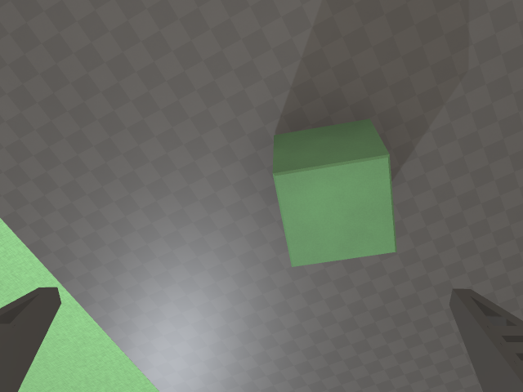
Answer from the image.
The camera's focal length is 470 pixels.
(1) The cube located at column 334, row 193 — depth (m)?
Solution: 0.244m
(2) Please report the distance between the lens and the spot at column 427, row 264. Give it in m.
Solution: 0.335m
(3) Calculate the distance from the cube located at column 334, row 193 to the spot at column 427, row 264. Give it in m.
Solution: 0.133m
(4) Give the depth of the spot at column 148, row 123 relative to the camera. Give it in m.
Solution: 0.294m
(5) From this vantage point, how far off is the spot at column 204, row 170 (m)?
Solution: 0.307m
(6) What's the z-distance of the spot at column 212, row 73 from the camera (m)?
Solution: 0.278m
